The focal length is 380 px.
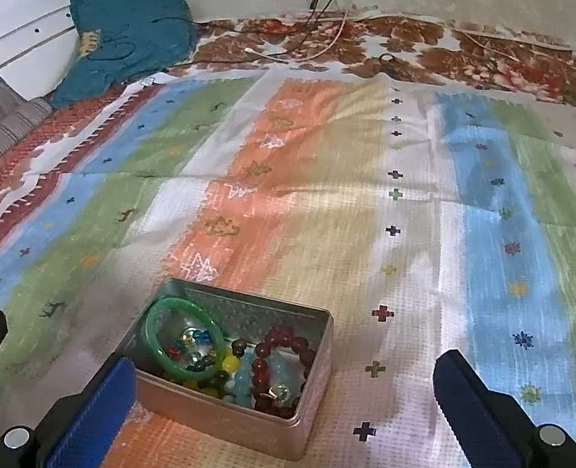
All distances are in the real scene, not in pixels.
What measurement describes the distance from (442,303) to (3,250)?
22.22 inches

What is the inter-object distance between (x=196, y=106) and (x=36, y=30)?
0.748m

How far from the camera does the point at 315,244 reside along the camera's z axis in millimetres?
410

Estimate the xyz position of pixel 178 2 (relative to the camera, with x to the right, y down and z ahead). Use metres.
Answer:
(-0.356, -0.760, 1.047)

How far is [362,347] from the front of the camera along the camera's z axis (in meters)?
0.305

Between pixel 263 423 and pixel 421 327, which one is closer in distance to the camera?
pixel 263 423

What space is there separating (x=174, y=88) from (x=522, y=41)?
91.9cm

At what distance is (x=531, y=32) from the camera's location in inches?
32.13

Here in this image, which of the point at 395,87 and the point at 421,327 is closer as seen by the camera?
the point at 421,327

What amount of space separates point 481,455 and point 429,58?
930 millimetres

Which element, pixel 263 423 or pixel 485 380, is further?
pixel 485 380

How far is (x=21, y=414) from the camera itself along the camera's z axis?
24.5cm

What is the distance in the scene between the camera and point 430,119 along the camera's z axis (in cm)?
60.2

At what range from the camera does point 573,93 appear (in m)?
0.684

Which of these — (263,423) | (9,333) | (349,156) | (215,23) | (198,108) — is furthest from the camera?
(215,23)

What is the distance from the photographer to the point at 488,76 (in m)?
0.759

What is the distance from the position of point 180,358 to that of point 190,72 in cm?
78.4

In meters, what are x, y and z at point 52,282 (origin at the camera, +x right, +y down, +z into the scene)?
(-0.274, 0.052, 0.380)

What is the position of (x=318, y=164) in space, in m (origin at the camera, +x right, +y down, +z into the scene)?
(0.042, -0.096, 0.516)

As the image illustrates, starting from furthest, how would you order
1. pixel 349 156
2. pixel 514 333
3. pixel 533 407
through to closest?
pixel 349 156 > pixel 514 333 > pixel 533 407

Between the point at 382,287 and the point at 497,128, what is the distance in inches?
16.81

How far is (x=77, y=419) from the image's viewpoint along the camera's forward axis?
0.070m

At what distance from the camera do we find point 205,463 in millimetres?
234
